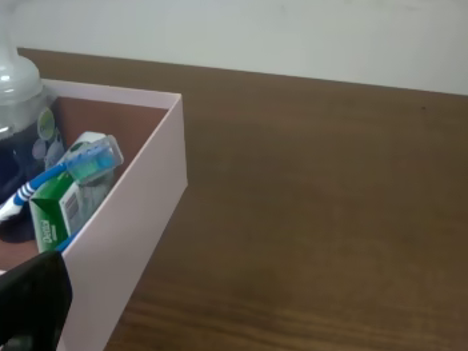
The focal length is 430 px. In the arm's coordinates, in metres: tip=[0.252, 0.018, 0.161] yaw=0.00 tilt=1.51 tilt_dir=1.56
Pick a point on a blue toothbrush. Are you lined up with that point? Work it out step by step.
Blue toothbrush: pixel (98, 158)
Going straight down, the gripper lands: below the image
Error right in the image ≈ -0.121 m
Error up in the image ≈ 0.187 m
Image right, in the arm's axes = (cos(yaw), sin(yaw)) = (cos(0.00), sin(0.00)) = (1.000, 0.000)
Image up, in the arm's axes = (-sin(yaw), cos(yaw)) = (0.000, 1.000)
Move = error right × image right + error up × image up = -0.121 × (1.000, 0.000) + 0.187 × (0.000, 1.000) = (-0.121, 0.187) m
Target = tip + move = (0.252, 0.018) + (-0.121, 0.187) = (0.131, 0.205) m
Length of the move = √((-0.121)² + 0.187²) = 0.223 m
Lined up (within 0.02 m)? 0.223 ≥ 0.02, so no
